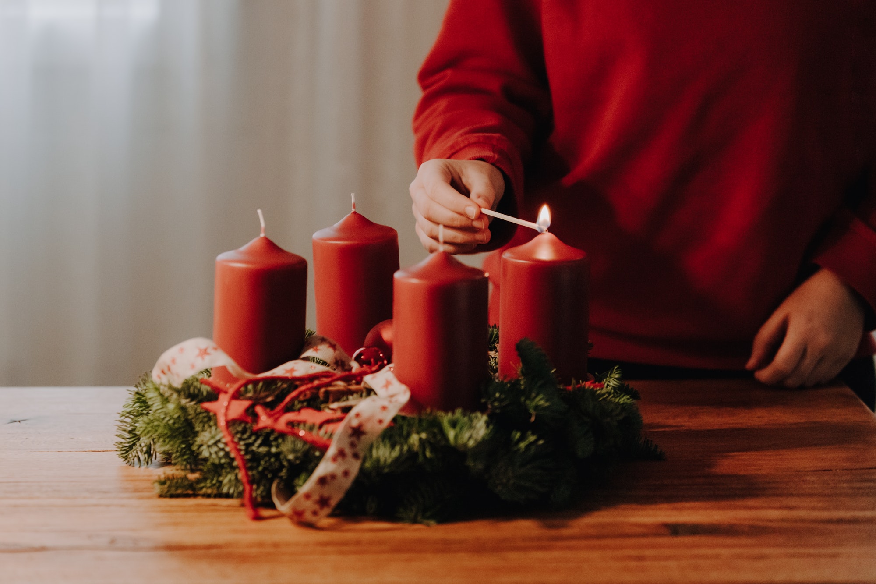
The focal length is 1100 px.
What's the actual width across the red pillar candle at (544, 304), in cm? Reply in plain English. The physical width of the red pillar candle at (544, 304) comes out to 6.6 cm.
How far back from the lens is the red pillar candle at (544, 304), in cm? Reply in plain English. The camera is separated from the red pillar candle at (544, 304) by 84.9 cm.
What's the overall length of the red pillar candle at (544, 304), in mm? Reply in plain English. At its longest, the red pillar candle at (544, 304) measures roughly 135 mm.
